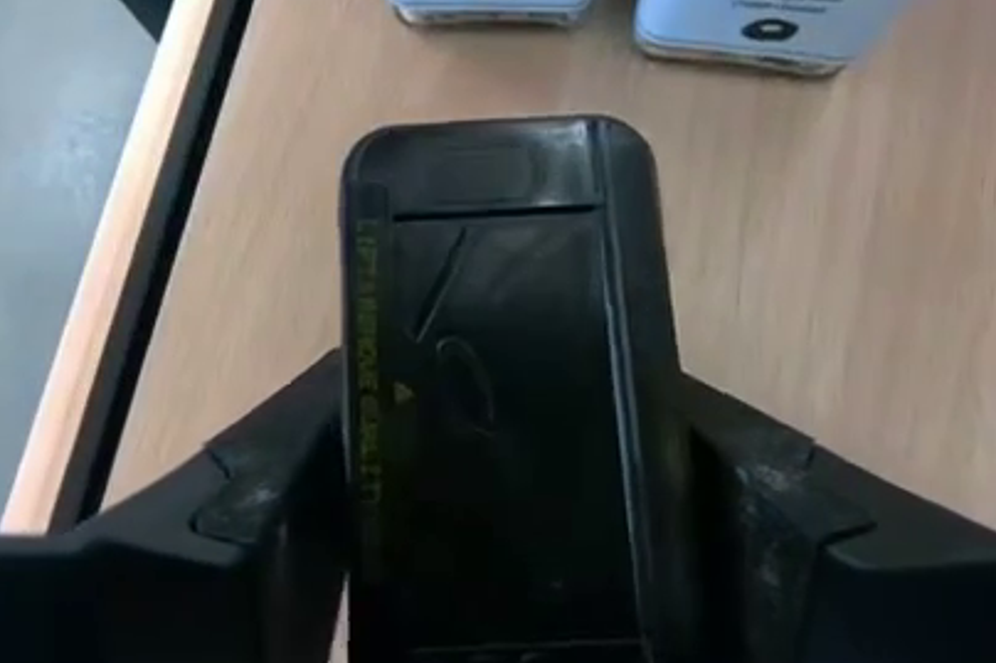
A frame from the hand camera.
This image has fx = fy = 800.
[INFO] gap fingertips the dark tin at (499, 373): 28 mm
